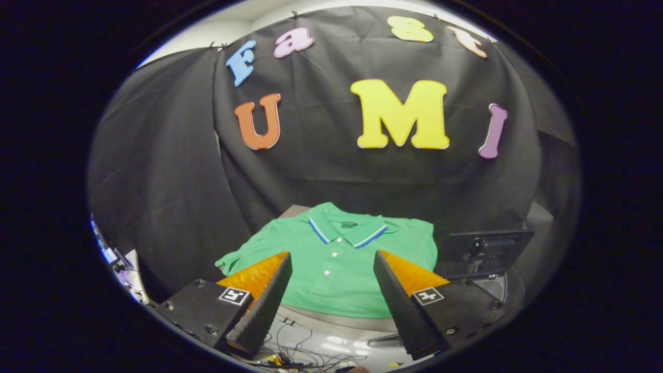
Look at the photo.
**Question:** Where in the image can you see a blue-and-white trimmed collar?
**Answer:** column 348, row 230

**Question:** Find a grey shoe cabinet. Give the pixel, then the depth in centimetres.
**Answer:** This image doesn't seem to have a grey shoe cabinet in it.

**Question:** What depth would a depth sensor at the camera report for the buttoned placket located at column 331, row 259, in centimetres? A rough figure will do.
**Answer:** About 26 centimeters from the camera.

